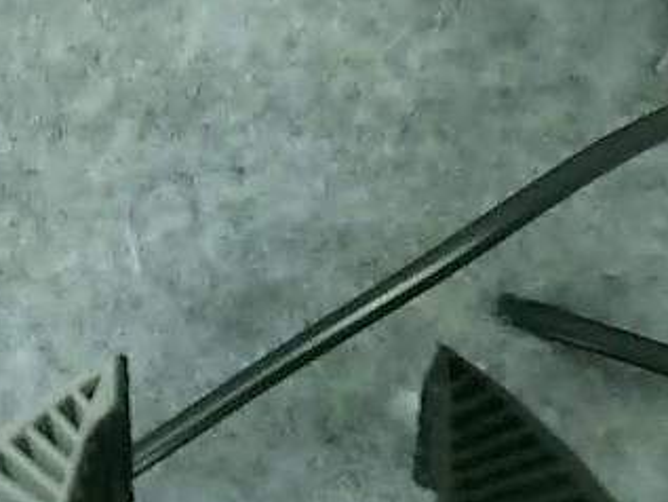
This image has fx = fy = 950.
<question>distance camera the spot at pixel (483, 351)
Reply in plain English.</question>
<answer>Close to 16.8 cm.</answer>
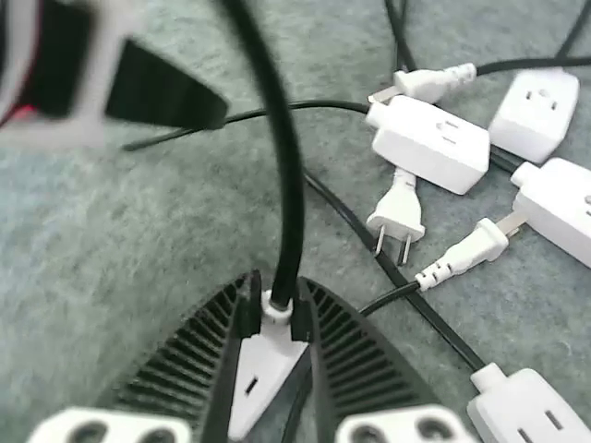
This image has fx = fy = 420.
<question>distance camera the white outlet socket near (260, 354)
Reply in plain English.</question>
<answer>Close to 15.1 cm.</answer>
